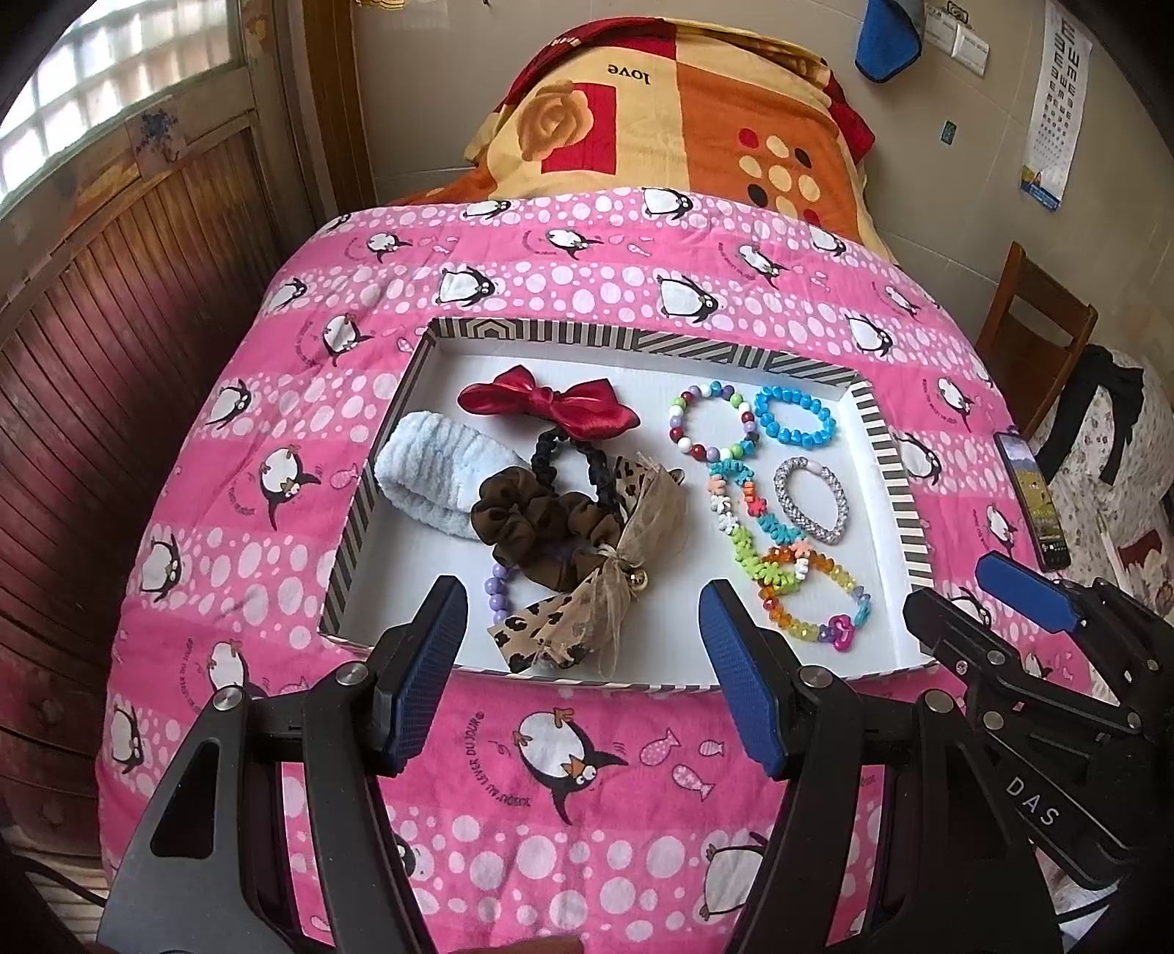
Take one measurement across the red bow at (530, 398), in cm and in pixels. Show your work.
Real size ~ 10.5 cm
Endpoints: (464, 388), (639, 417)
Size in pixels = sqrt((639 - 464)**2 + (417 - 388)**2) = 177 px
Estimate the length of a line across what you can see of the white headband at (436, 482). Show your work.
Real size ~ 6.0 cm
Endpoints: (412, 520), (473, 428)
Size in pixels = sqrt((473 - 412)**2 + (520 - 428)**2) = 110 px
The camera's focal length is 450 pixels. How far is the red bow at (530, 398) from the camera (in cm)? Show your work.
Distance from the camera = focal length * real size / size in pixels = 450 * 10.5 / 177 = 26.7 cm
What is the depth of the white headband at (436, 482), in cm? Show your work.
Distance from the camera = focal length * real size / size in pixels = 450 * 6.0 / 110 = 24.5 cm
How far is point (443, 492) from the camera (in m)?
0.228
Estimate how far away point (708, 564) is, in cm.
24.8
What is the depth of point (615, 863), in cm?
15.9
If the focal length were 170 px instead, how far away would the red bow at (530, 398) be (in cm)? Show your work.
Distance from the camera = focal length * real size / size in pixels = 170 * 10.5 / 177 = 10.1 cm
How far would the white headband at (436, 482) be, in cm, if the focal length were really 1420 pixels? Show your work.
Distance from the camera = focal length * real size / size in pixels = 1420 * 6.0 / 110 = 77.5 cm
